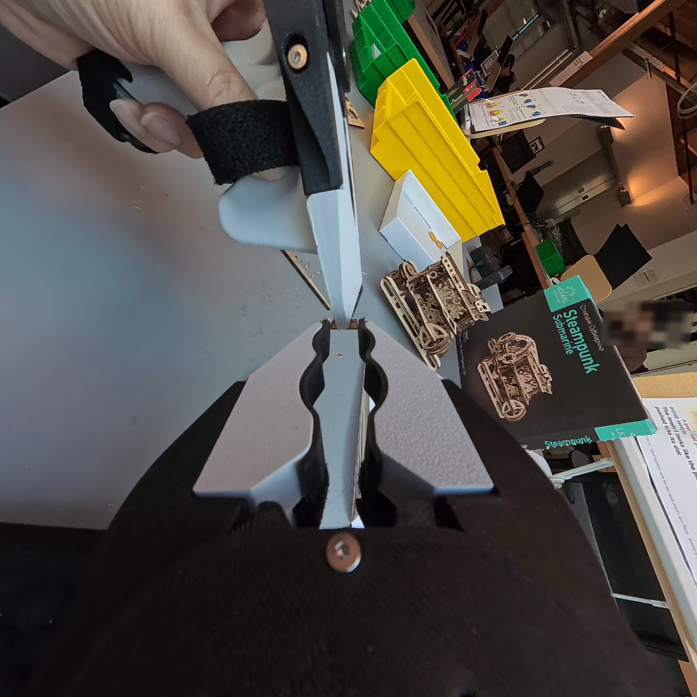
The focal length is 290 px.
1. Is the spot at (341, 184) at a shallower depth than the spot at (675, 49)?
Yes
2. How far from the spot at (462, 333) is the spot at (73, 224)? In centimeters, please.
45.0 centimeters
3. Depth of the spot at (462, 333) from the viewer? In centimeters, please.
46.1 centimeters
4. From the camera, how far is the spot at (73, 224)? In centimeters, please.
16.0 centimeters
